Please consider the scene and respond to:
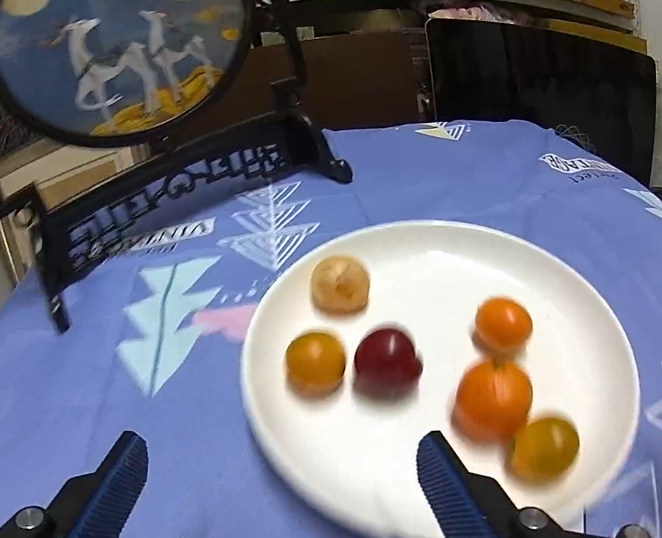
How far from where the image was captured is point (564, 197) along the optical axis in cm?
41.9

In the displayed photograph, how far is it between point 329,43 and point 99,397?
110.8cm

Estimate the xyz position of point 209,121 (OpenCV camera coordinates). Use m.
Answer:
(-0.351, -0.457, 1.113)

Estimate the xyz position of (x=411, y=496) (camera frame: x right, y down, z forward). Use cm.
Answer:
(4.4, 11.3, 17.6)

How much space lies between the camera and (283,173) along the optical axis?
21.42 inches

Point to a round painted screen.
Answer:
[121, 21]

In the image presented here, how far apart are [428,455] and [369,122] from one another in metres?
1.18

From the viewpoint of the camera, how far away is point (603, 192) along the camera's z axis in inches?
16.68

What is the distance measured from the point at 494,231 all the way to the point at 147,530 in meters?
0.33

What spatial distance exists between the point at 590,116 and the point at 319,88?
91.8cm

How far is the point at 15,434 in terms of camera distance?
22.1 cm

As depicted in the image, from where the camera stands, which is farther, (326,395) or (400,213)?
(400,213)

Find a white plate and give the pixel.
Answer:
[423, 259]

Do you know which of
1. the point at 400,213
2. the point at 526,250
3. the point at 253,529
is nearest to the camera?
the point at 253,529

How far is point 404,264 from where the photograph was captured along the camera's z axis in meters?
0.32

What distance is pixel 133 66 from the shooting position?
347 mm

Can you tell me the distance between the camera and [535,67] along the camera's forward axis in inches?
40.07

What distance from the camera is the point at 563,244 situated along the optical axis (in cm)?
35.1

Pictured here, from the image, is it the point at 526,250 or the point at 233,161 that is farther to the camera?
the point at 233,161
